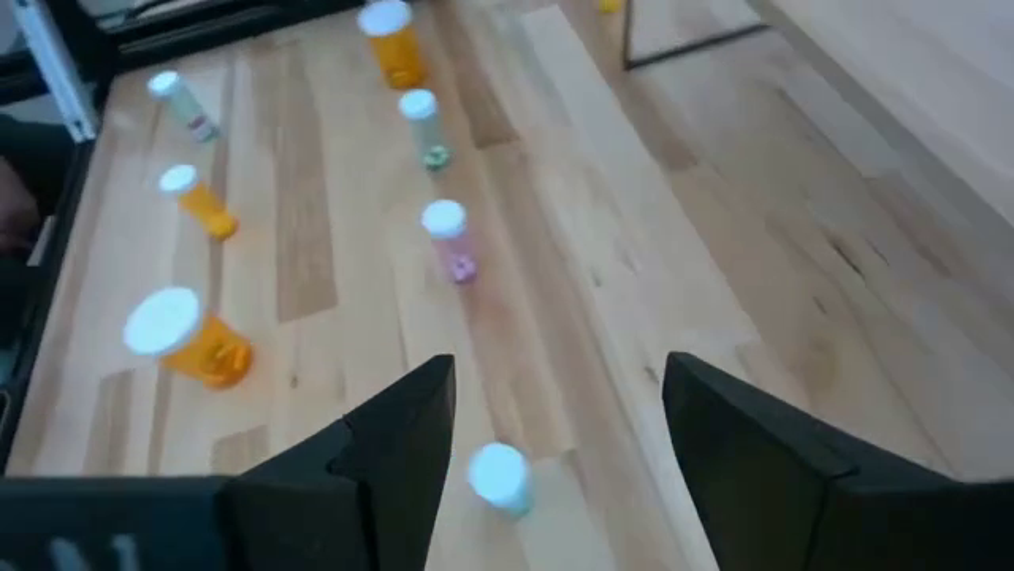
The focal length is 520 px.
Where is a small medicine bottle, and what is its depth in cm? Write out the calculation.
Pixel: (417, 103)
Opposite edges: (412, 91), (443, 166)
Size in the image = √((443 − 412)² + (166 − 91)²) = 81 px
Real size ≈ 6.5 cm
Distance from the camera = focal length × real size / size in the image = 520 × 6.5 / 81 = 41.7 cm
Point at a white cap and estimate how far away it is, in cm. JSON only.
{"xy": [163, 322], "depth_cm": 30.2}
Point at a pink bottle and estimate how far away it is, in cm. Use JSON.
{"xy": [446, 216], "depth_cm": 32.4}
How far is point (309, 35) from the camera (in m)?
0.575
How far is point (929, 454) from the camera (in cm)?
27.3
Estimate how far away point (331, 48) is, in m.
0.556
